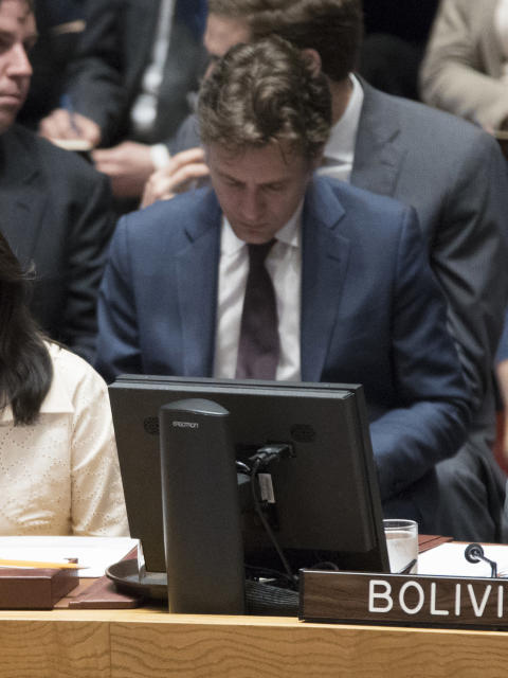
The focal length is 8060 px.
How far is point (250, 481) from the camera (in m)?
9.06
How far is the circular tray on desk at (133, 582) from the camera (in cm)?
915.7
